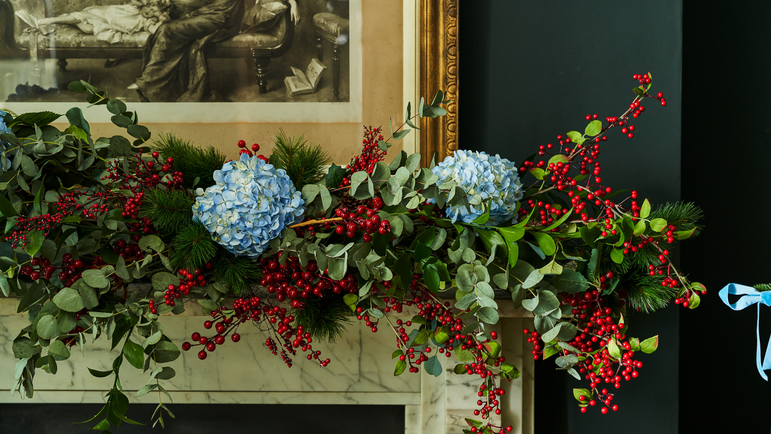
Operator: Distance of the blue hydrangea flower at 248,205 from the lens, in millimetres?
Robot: Approx. 748 mm
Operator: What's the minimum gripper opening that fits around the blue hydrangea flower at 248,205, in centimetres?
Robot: Approx. 15.5 cm
